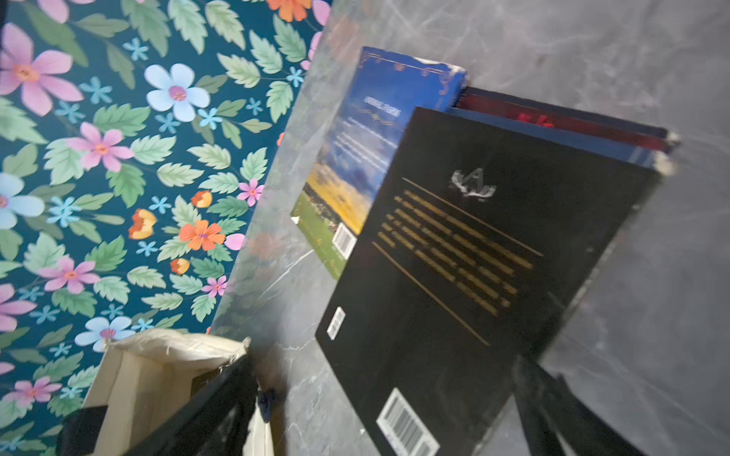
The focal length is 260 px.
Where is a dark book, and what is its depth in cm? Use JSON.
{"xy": [500, 211], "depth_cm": 14.9}
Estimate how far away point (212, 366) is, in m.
0.39
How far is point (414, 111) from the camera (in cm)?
20.7
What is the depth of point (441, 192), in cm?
17.7
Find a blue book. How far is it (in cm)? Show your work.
Position in the image: (399, 83)
Opposite edges: (304, 233), (420, 59)
Size in the image = √((420 − 304)² + (233 − 59)²) = 209 px
True size ≈ 20.9 cm
Distance = focal length × true size / size in the image = 260 × 20.9 / 209 = 26.0 cm
